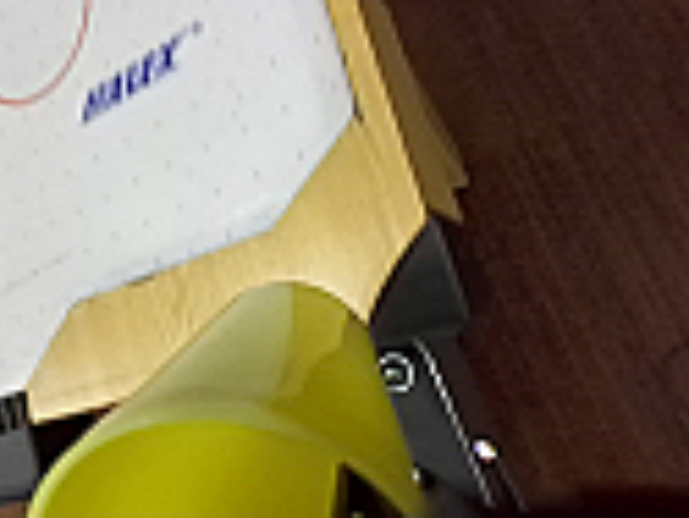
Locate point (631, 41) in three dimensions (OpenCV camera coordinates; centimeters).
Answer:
(47.4, -36.3, 85.9)

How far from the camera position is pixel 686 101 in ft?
2.744

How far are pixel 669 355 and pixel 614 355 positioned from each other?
80 millimetres

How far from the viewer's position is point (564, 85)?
892 millimetres

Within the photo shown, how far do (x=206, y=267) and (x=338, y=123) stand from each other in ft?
0.313

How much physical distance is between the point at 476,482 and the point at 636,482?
38.6 centimetres

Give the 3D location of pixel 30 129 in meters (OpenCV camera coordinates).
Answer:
(-0.208, -0.086, 0.317)

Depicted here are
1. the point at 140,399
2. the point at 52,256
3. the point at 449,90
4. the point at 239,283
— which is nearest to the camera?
the point at 140,399

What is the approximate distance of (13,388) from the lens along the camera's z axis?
33.0cm

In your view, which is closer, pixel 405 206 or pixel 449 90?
pixel 405 206

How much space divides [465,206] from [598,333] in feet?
1.041

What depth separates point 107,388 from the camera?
0.278 meters

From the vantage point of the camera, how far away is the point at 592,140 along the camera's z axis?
0.884 m

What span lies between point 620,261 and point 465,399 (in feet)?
1.275

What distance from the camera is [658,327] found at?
0.861m

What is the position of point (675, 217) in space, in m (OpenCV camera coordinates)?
(0.536, -0.068, 0.847)

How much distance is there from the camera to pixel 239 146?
254mm

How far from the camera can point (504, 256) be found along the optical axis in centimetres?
94.2

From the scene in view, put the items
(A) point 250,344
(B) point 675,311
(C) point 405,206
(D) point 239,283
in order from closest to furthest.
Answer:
(A) point 250,344
(C) point 405,206
(D) point 239,283
(B) point 675,311

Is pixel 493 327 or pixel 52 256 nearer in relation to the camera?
pixel 52 256

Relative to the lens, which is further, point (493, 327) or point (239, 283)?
point (493, 327)

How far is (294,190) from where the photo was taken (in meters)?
0.239
